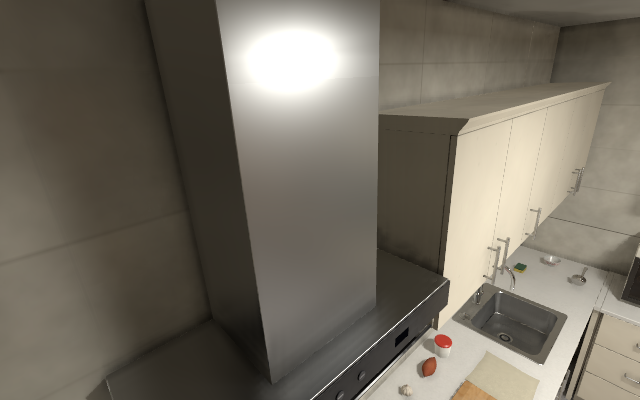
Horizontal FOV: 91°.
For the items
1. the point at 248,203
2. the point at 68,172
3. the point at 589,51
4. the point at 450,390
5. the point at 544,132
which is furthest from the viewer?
the point at 589,51

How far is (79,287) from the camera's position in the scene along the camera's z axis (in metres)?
0.618

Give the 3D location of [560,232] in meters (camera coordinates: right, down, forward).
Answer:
(1.972, 0.266, 2.578)

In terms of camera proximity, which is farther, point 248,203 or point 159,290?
point 159,290

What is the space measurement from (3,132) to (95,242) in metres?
0.233

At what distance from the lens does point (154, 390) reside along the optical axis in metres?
0.649

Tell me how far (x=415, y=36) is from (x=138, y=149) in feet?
3.308

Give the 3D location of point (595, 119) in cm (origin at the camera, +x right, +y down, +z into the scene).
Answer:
(187.0, -54.7, 213.4)

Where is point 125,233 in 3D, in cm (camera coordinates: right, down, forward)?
(-40.3, 6.9, 65.1)

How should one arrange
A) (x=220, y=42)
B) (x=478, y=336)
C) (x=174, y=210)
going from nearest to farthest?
1. (x=220, y=42)
2. (x=174, y=210)
3. (x=478, y=336)

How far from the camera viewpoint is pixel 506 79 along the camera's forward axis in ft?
5.900

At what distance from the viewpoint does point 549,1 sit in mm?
1336

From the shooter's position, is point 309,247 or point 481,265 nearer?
point 309,247

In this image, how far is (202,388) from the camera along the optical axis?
2.124 ft

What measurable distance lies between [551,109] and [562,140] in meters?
0.383

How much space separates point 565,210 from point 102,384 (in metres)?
3.059

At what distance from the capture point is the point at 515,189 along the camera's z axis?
1.277 metres

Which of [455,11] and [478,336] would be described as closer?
[455,11]

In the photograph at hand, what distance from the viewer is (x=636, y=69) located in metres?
2.014

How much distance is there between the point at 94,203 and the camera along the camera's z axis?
60.2cm

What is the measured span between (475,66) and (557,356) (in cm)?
161.1

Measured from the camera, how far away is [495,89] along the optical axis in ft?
5.670

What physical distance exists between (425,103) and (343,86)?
78.9cm
